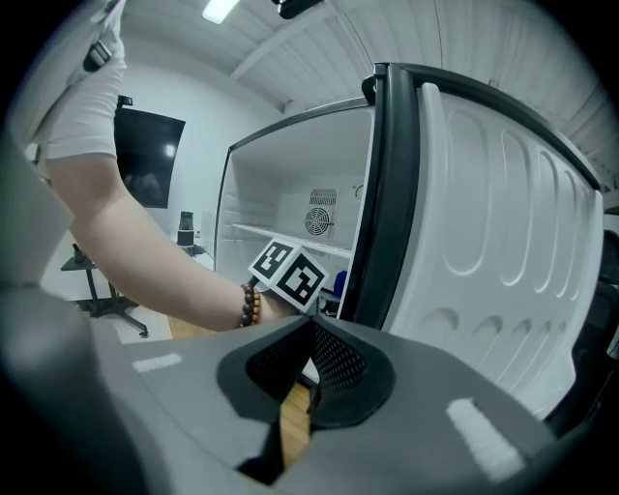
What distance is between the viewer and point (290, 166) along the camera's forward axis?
1.178 ft

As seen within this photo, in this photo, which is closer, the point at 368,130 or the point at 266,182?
the point at 368,130

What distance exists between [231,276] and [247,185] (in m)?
0.282

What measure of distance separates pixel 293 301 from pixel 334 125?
0.255 m

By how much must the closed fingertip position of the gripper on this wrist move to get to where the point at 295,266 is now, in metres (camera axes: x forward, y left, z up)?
(0.078, 0.013, 0.025)

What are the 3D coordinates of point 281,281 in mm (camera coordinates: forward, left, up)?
(174, 36, -45)

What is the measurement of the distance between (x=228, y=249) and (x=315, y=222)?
26.8cm

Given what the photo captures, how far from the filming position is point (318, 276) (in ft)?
0.653

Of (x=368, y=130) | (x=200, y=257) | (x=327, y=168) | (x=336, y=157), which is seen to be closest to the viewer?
(x=368, y=130)

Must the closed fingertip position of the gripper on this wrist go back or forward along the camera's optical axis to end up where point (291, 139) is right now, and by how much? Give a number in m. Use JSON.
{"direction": "forward", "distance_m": 0.131}

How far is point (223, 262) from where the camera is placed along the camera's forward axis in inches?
15.33

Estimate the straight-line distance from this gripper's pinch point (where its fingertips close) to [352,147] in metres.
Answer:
0.266

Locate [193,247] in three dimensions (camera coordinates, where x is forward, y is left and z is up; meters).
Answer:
(0.708, 0.672, -0.013)

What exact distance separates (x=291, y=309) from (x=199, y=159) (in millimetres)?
1817

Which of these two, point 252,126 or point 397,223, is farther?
point 252,126

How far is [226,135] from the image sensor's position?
1.324m

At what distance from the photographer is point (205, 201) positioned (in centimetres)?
136.0

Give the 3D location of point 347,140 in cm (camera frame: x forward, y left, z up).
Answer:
(20.9, -6.0, 17.2)

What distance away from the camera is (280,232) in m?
0.515

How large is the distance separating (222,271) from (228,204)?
0.194 meters

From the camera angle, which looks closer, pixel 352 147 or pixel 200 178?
pixel 352 147

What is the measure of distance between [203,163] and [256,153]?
5.022 feet

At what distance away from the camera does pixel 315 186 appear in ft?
1.430

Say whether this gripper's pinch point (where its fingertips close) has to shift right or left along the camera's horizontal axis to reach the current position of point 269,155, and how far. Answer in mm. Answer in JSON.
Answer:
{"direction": "left", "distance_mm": 91}

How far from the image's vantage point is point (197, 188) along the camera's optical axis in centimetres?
126.2

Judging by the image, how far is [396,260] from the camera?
98 millimetres

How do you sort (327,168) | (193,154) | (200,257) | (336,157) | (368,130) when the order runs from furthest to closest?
(193,154) > (200,257) > (327,168) > (336,157) > (368,130)
